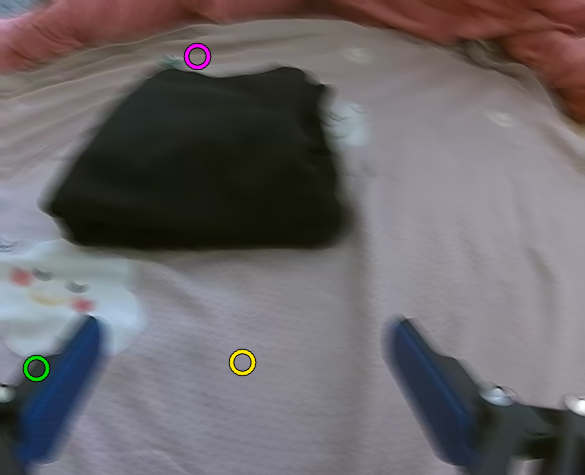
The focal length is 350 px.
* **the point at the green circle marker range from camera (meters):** 0.070
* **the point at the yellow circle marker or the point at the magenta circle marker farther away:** point at the magenta circle marker
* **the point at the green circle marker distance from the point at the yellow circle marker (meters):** 0.103
